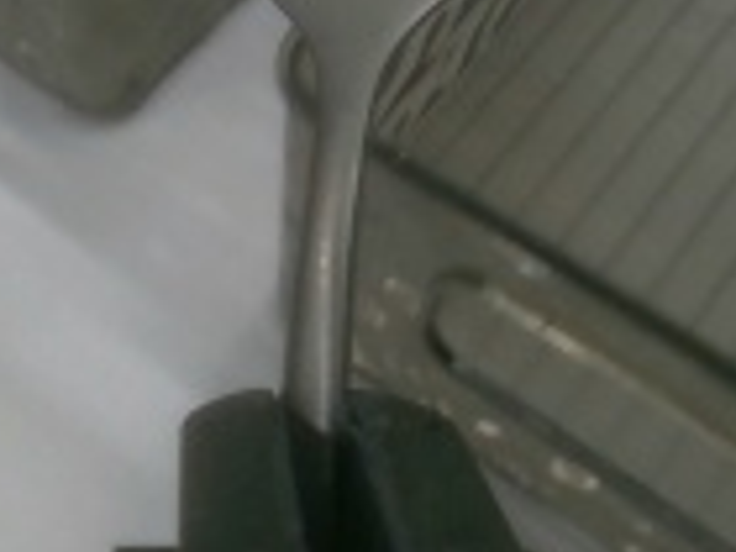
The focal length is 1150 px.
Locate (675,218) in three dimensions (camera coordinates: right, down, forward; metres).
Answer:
(0.062, -0.011, 0.248)

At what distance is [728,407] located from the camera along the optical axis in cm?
15.7

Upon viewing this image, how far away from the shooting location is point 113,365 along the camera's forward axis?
0.727 feet

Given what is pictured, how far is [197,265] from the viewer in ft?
0.765

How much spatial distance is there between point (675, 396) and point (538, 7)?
0.129 meters

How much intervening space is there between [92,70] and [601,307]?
121 millimetres

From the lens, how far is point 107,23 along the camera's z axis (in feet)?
0.710

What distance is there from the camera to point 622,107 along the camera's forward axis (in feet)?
0.849

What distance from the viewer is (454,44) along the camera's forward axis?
0.784 ft

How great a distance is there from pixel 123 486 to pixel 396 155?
9.0 cm

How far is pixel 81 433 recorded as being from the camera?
215 millimetres

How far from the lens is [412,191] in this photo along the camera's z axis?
0.532ft

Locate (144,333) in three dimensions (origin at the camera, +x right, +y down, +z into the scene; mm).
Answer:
(-45, 12, 225)

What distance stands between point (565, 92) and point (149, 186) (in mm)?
91

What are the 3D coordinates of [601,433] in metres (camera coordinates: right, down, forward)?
(0.036, 0.025, 0.184)

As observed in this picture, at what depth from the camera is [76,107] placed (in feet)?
0.807
